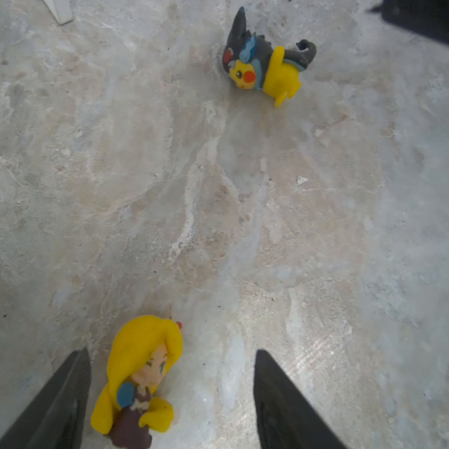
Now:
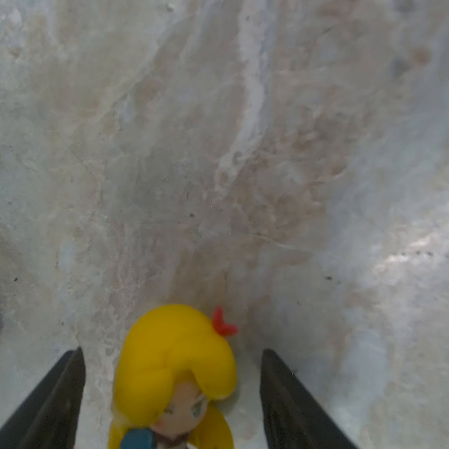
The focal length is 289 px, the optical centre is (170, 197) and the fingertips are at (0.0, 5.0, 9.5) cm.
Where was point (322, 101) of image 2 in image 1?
[216, 226]
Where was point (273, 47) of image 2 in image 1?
[198, 201]
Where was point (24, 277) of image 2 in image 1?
[14, 314]
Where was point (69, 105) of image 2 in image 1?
[89, 203]
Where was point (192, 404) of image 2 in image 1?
[161, 362]
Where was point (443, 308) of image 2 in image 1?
[262, 319]
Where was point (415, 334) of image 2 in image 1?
[253, 334]
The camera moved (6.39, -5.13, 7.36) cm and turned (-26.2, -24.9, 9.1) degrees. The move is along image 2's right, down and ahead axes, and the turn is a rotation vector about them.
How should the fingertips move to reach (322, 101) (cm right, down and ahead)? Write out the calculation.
In image 1: (216, 226)
Lens distortion: small
Corrected for the turn = (216, 226) rotated by (26.2, 24.9, -9.1) degrees = (370, 56)
Shift in x = 370 - 322 = 48 px
Pixels from centre = 370 - 170 = 200 px
Depth = (focal length · move right - pixels from centre · move ahead) / shift = (289 · 6.39 - 200 · 7.36) / 48 = (1846.71 - 1472) / 48 = 374.71 / 48 = 7.8 cm
Right of the camera = (x - centre x) · depth / focal length = (322 - 170) · 7.8 / 289 = 4.1 cm
Down from the camera = (y - centre y) · depth / focal length = (101 - 197) · 7.8 / 289 = -2.6 cm
From the fingertips = (right, down, depth) - fingertips = (4.1, -2.6, 7.8) - (0.0, 5.0, 9.5) = (4.1, -7.6, -1.7) cm
If I closed now, would that point be between the fingertips? no
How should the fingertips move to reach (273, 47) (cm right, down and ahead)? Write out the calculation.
In image 1: (198, 201)
Lens distortion: small
Corrected for the turn = (198, 201) rotated by (26.2, 24.9, -9.1) degrees = (342, 28)
Shift in x = 342 - 273 = 69 px
Pixels from centre = 342 - 170 = 172 px
Depth = (focal length · move right - pixels from centre · move ahead) / shift = (289 · 6.39 - 172 · 7.36) / 69 = (1846.71 - 1265.92) / 69 = 580.79 / 69 = 8.4 cm
Right of the camera ≈ 3.0 cm
Down from the camera ≈ -4.1 cm
From the fingertips = (right, down, depth) - fingertips = (3.0, -4.1, 8.4) - (0.0, 5.0, 9.5) = (3.0, -9.1, -1.1) cm
If I closed now, would that point be between the fingertips? no
